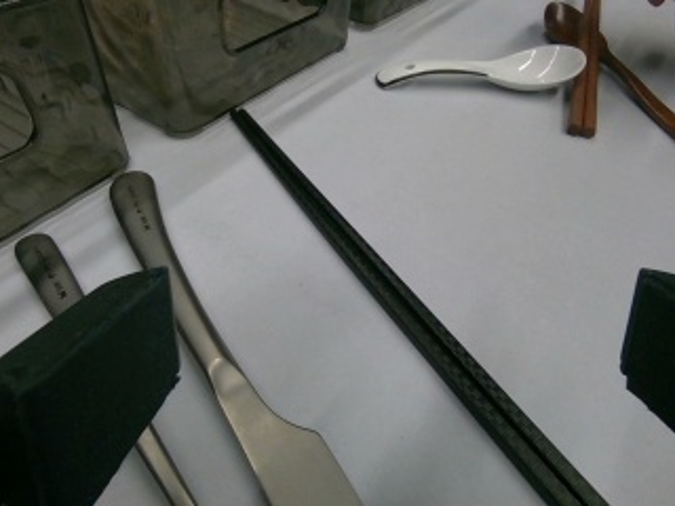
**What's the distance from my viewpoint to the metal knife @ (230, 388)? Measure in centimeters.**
The camera is 14.5 centimeters from the metal knife @ (230, 388).

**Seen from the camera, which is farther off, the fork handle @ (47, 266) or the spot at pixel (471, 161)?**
The spot at pixel (471, 161) is deeper.

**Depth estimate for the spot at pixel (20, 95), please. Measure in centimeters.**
It's about 15.9 centimeters away.

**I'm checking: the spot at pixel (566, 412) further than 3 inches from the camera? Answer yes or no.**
Yes.

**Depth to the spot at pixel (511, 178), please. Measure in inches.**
The depth is 9.1 inches.

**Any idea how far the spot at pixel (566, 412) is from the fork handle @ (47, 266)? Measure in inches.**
They're about 7.5 inches apart.

